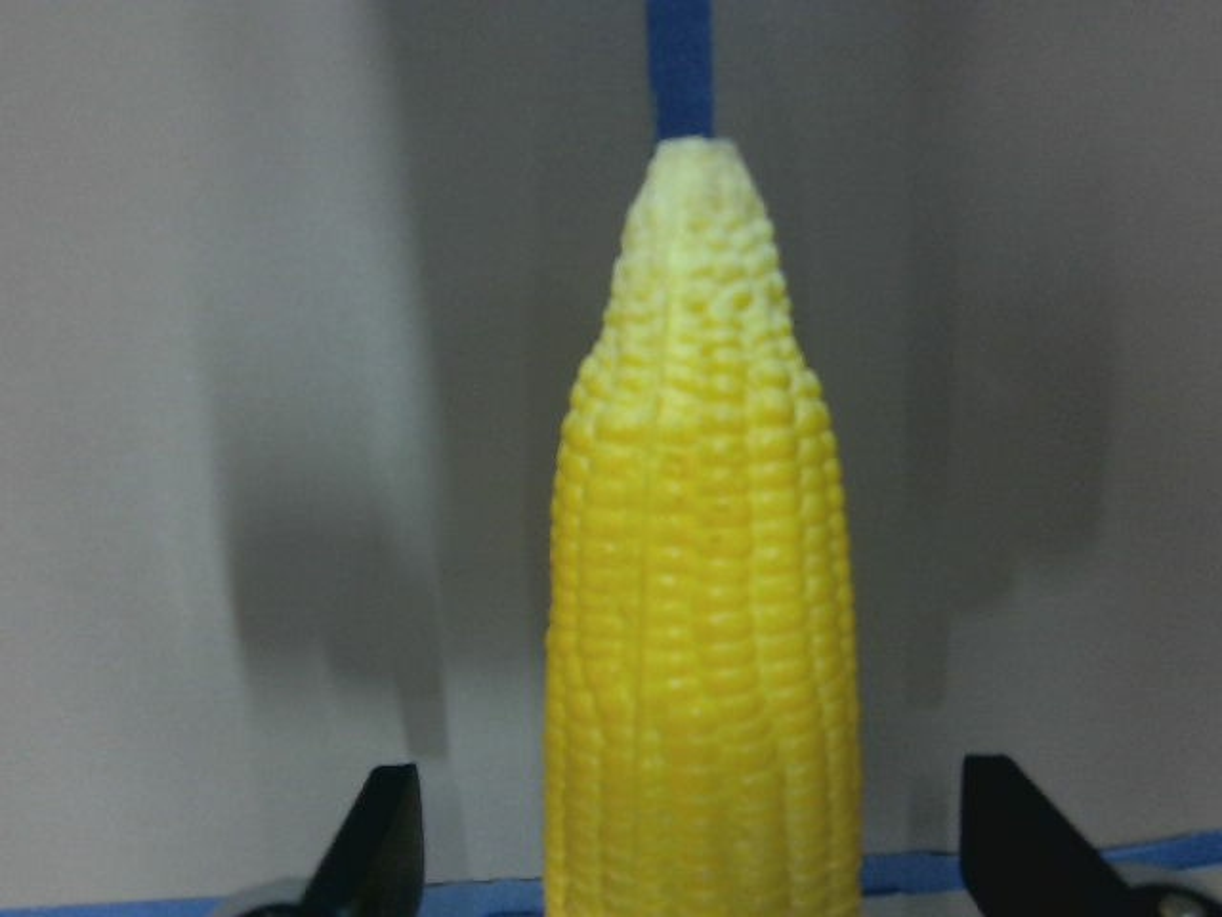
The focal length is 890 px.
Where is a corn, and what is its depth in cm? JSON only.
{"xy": [707, 768], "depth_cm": 11.8}
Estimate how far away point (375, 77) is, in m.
0.14
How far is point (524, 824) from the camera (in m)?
0.17
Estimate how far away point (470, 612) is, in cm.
16.2
